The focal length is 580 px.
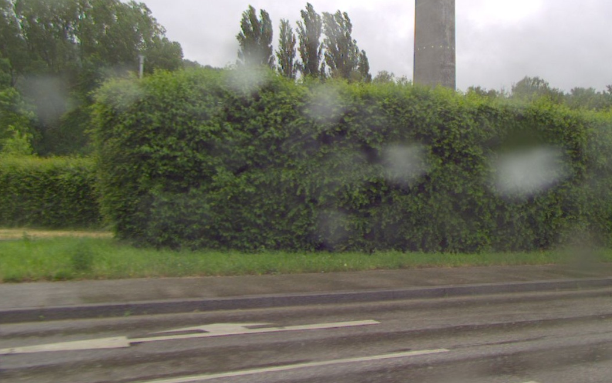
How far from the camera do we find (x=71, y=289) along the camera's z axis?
9810 millimetres

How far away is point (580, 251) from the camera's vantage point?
13.9 metres

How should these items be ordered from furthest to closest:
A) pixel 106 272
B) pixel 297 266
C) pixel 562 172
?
pixel 562 172 > pixel 297 266 > pixel 106 272

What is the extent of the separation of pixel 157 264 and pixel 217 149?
11.5ft

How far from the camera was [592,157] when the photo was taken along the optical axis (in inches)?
601

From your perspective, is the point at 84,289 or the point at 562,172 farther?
the point at 562,172

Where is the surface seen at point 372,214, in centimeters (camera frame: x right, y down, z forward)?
(155, 52, 1334)

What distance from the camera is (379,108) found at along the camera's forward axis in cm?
1320

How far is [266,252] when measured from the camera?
12626 millimetres

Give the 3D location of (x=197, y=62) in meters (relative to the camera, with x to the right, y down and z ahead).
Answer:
(-2.55, -2.93, 13.86)

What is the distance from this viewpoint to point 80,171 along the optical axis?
21.5m

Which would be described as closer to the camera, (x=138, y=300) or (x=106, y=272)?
(x=106, y=272)

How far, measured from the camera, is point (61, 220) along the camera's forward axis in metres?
22.0

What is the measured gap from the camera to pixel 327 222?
1306 cm

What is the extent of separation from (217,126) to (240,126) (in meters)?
0.50

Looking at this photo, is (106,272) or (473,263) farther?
(473,263)

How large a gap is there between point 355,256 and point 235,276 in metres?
2.63

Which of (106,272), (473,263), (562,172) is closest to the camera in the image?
(106,272)

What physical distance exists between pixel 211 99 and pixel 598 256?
9.99 m

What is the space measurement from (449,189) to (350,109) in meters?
3.18

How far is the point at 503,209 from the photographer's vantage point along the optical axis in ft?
46.3

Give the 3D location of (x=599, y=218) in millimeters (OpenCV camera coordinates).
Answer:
(8125, 728, 15563)

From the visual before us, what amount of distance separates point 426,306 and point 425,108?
177 inches
